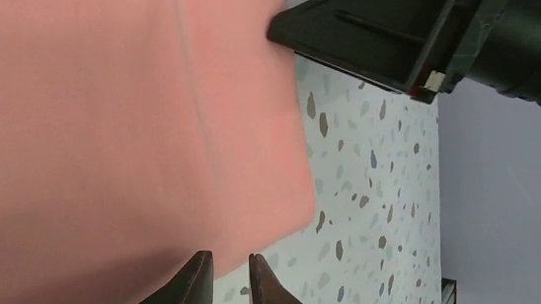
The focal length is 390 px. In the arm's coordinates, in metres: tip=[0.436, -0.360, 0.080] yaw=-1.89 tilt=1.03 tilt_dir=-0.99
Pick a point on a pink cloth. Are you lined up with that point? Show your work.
Pink cloth: pixel (116, 133)
Where the gripper would land if it went straight down: (169, 242)
Offset right in the picture: about -0.023 m
Offset up in the picture: about 0.048 m
Picture right, in the arm's axes = (cos(yaw), sin(yaw)) = (cos(-1.89), sin(-1.89)) = (-0.314, -0.949)
Picture up, in the arm's axes = (-sin(yaw), cos(yaw)) = (0.949, -0.314)
Move = offset right * picture right + offset up * picture up = -0.023 * (-0.314, -0.949) + 0.048 * (0.949, -0.314) = (0.053, 0.007) m
Goal = tip + move = (0.436, -0.360) + (0.053, 0.007) = (0.489, -0.353) m
Distance to move = sqrt(0.053^2 + 0.007^2) = 0.053 m
Lined up (within 0.02 m)? 0.053 >= 0.02, so no
